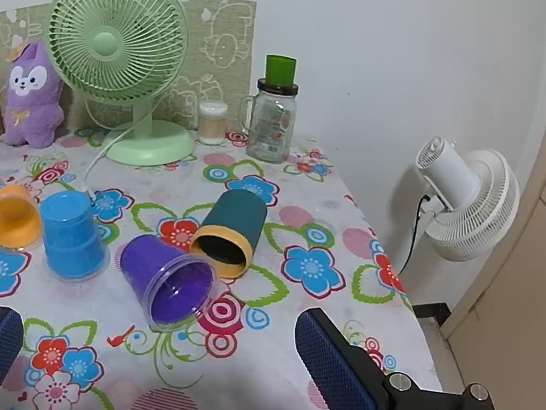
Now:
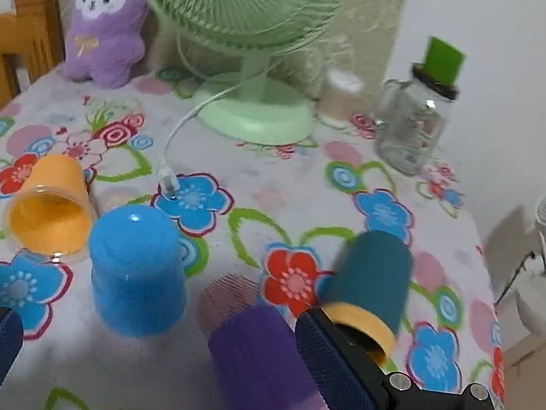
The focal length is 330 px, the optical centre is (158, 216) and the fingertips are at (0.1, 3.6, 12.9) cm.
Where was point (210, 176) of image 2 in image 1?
[117, 189]
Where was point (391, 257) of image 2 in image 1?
[245, 199]
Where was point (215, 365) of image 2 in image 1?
[132, 288]
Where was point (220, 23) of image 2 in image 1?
[107, 85]
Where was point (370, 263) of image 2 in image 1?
[223, 205]
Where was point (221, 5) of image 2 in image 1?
[106, 72]
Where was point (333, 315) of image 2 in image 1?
[198, 233]
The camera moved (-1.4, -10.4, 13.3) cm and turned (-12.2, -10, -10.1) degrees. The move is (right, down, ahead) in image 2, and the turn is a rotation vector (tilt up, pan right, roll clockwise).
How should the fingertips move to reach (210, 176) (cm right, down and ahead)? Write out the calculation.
Same point in image 1: (117, 189)
Lens distortion: small
With the camera's turn undone = (117, 189) rotated by (12.2, 10, 10.1) degrees = (186, 114)
Parallax in y = 114 - 176 = -62 px
Pixels from centre = 114 - 216 = -102 px
Depth = (focal length * move down - pixels from centre * move ahead) / parallax = (330 * (-10.4) - (-102) * 13.3) / (-62) = (-3432 - (-1356.6)) / (-62) = -2075.4 / (-62) = 33.5 cm
Right of the camera = (x - centre x) * depth / focal length = (210 - 158) * 33.5 / 330 = 5.3 cm
Down from the camera = (y - centre y) * depth / focal length = (176 - 216) * 33.5 / 330 = -4.1 cm
From the fingertips = (right, down, depth) - fingertips = (5.3, -4.1, 33.5) - (0.1, 3.6, 12.9) = (5.2, -7.7, 20.6) cm
Would the fingertips close on that exact spot? no
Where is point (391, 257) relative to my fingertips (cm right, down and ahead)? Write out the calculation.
Same point in image 1: (245, 199)
Lens distortion: too large to triangulate
Estimated depth ≈ 20.5 cm
Right of the camera ≈ 17.9 cm
Down from the camera ≈ 3.2 cm
From the fingertips = (right, down, depth) - fingertips = (17.9, 3.2, 20.5) - (0.1, 3.6, 12.9) = (17.8, -0.4, 7.6) cm
Would the fingertips close on that exact spot? no
